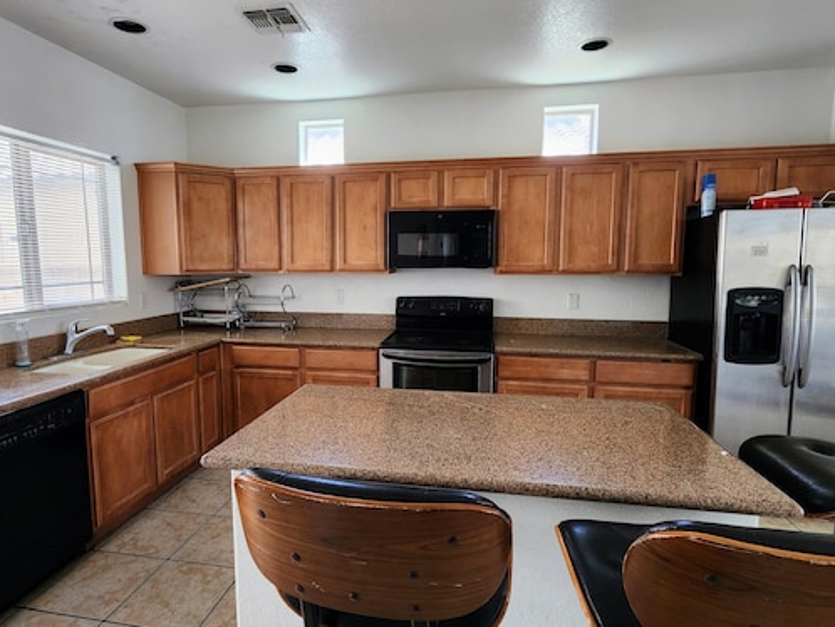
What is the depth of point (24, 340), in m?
2.598
